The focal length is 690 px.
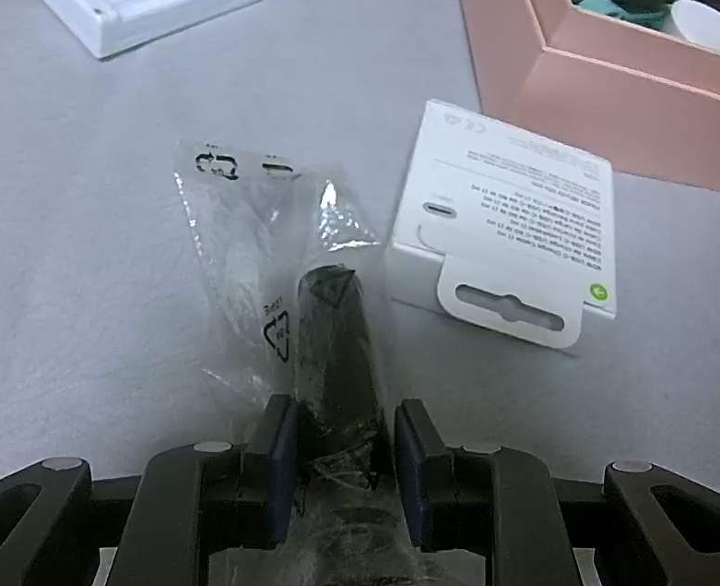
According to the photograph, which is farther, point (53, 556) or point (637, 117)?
point (637, 117)

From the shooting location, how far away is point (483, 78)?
0.851 ft

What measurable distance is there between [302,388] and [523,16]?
15.3cm

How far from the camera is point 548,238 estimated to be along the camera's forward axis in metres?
0.19

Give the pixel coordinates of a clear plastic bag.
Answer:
(333, 328)

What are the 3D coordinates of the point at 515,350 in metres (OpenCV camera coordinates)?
(0.046, 0.017, 0.202)

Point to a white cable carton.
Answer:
(503, 222)

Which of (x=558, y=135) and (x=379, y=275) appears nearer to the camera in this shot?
(x=379, y=275)

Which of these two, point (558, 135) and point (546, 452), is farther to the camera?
point (558, 135)

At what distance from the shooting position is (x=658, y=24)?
10.95 inches

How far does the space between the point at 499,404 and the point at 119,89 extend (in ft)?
0.53

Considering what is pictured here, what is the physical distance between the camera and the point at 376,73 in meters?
0.26

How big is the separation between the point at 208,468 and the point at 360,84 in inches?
7.28

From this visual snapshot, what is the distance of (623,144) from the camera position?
0.25m

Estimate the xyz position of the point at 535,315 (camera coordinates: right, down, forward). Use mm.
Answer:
(47, 6, 182)

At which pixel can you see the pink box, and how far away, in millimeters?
(692, 89), 221 millimeters

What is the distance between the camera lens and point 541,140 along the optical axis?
0.727 feet

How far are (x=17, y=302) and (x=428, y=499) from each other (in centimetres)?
12.5

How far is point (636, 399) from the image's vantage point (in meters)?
0.20

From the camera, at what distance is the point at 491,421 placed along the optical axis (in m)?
0.19
